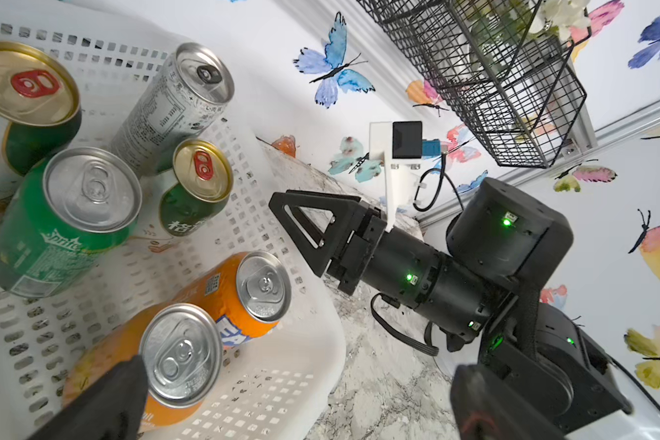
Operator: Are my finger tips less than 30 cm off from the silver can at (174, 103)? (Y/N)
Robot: Y
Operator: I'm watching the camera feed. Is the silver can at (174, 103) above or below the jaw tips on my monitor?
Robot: above
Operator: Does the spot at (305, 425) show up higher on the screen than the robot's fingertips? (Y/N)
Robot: N
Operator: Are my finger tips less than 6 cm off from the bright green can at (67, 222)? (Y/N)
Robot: N
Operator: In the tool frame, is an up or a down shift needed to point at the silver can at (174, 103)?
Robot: up
